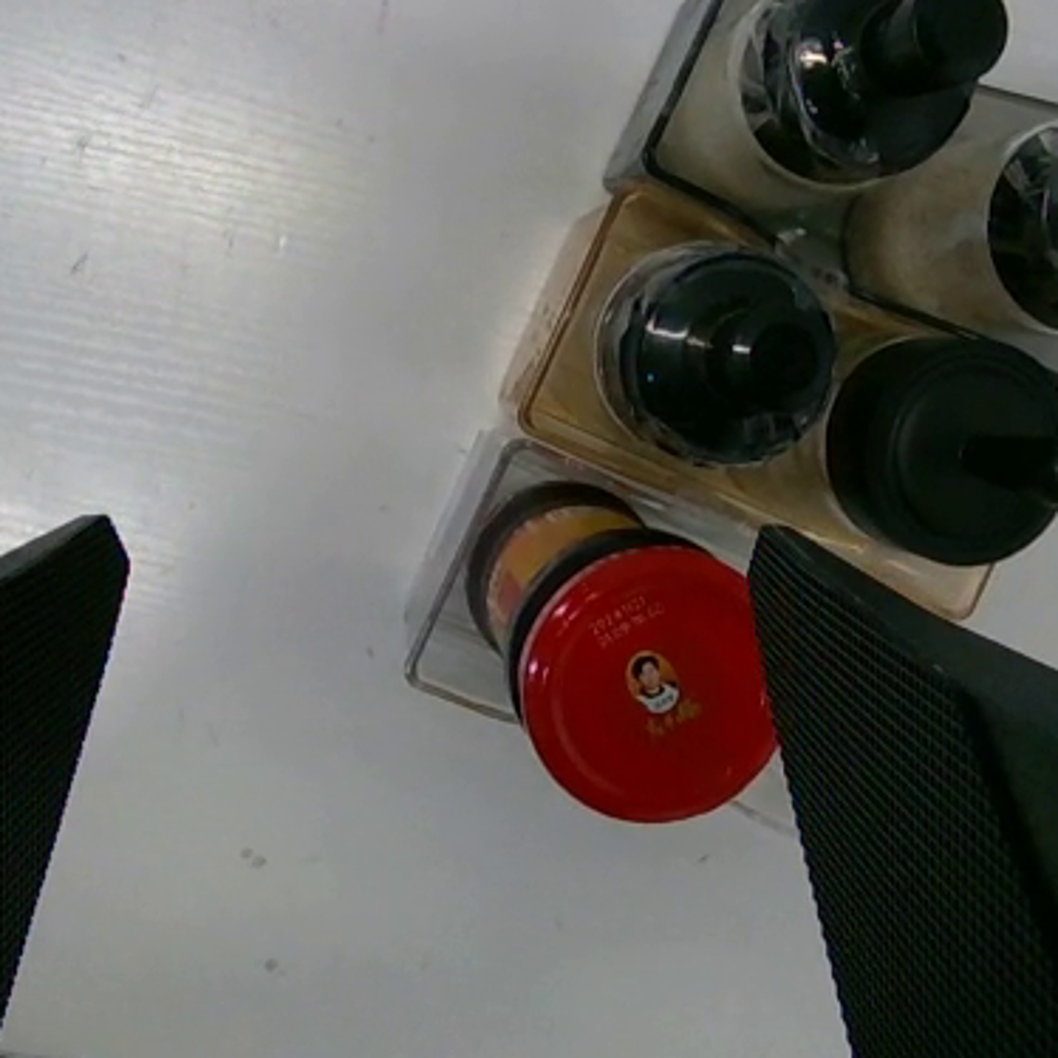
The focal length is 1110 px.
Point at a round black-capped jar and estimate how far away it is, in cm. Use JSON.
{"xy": [714, 332], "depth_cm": 26.7}
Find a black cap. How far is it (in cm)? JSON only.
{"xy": [960, 459], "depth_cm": 28.5}
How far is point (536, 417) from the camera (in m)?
0.32
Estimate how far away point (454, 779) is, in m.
0.39
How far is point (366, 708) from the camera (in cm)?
38.2
